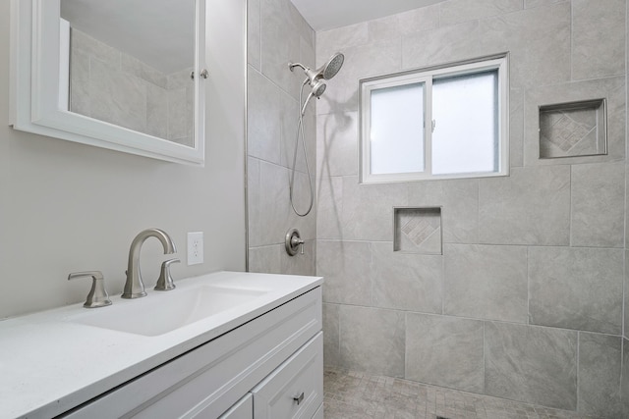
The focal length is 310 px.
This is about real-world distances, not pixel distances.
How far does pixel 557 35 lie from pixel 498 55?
275 millimetres

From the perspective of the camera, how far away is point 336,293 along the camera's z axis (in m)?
2.12

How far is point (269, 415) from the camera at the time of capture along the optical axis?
78cm

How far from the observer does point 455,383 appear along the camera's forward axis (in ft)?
5.95

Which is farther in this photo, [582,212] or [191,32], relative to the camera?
[582,212]

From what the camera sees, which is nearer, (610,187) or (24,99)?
(24,99)

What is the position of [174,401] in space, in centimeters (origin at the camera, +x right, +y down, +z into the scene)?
(-24, 33, 52)

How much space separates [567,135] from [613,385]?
1.32m

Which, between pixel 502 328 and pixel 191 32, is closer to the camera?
pixel 191 32

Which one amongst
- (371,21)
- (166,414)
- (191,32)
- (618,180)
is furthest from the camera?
(371,21)

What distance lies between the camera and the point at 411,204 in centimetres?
193

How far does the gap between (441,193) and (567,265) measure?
2.41 ft

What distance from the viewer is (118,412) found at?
43cm

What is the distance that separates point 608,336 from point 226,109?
7.18 feet

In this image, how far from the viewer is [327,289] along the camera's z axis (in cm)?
215

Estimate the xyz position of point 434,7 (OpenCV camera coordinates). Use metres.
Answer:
(0.74, -1.25, 1.88)

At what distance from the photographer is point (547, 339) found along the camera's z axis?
1.65m

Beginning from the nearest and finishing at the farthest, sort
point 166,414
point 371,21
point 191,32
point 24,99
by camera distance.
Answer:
point 166,414 < point 24,99 < point 191,32 < point 371,21

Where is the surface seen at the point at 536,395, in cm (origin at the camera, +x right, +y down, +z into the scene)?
(121, 102, 167)

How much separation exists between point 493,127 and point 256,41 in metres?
1.47

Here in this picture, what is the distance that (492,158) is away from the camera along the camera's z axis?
6.10 feet

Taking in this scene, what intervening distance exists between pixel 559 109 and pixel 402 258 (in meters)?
1.22

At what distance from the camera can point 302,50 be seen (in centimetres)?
201
